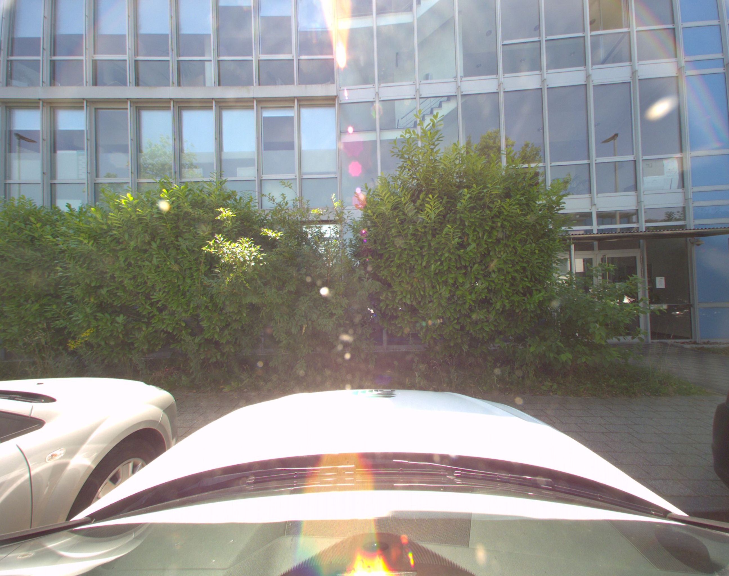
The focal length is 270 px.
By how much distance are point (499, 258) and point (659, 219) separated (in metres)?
8.37

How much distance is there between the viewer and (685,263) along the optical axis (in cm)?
753

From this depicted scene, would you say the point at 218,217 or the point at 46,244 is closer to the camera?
the point at 218,217

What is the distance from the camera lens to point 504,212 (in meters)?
3.78

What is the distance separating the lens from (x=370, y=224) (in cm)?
431

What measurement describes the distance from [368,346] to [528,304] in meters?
2.30

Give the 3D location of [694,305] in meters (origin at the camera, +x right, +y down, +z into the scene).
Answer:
(8.87, 0.50, 7.44)

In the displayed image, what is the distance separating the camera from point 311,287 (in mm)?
4238

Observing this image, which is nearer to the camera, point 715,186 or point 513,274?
point 513,274

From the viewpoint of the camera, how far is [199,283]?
3.82 meters

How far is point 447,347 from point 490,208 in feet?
7.04

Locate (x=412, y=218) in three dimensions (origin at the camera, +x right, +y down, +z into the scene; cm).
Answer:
(61, -95, 387)

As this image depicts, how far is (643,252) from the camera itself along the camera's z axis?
8.83m

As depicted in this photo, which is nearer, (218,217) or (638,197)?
(218,217)

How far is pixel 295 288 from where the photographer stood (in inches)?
159

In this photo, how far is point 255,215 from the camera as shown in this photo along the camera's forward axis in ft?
13.7

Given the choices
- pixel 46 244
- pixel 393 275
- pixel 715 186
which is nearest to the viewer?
pixel 393 275

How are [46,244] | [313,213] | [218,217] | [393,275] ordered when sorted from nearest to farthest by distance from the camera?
[313,213], [393,275], [218,217], [46,244]

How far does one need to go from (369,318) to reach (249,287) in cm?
201

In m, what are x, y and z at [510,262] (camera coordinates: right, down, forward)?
(1.96, -0.33, 3.79)

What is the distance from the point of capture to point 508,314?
4513mm

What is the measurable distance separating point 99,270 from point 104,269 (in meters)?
0.18

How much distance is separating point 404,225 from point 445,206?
2.24 ft
